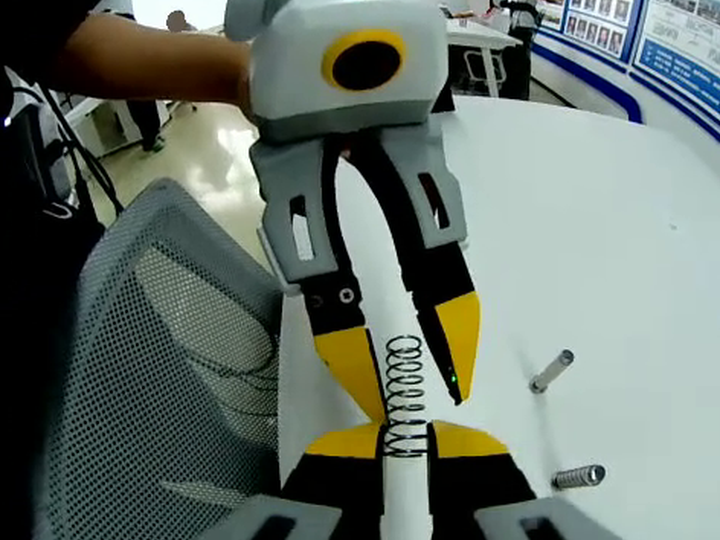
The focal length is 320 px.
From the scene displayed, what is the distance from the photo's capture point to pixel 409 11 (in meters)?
0.08

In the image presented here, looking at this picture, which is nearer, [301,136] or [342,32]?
[342,32]

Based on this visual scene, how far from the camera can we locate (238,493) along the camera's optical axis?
21.1 cm

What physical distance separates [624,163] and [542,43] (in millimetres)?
3798

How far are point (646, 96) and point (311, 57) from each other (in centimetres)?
296.0

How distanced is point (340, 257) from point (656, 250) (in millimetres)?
466

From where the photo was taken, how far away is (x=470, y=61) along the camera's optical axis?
1917 mm

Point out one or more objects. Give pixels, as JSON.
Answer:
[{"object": "coil", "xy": [403, 400]}]

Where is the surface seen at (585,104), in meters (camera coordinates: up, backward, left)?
(1.715, -2.344, -2.196)

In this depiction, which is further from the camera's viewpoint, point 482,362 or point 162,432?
point 482,362

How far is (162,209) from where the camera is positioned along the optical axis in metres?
0.22

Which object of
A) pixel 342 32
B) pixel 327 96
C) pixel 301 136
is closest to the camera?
pixel 342 32

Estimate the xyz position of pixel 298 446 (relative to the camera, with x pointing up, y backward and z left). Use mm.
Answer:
(-135, -221, 52)

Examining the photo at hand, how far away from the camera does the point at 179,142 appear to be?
256.2cm

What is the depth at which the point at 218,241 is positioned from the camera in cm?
26.7

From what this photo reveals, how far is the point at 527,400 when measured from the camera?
22.4 centimetres

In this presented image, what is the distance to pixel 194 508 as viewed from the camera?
0.17 meters

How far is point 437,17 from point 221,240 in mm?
246
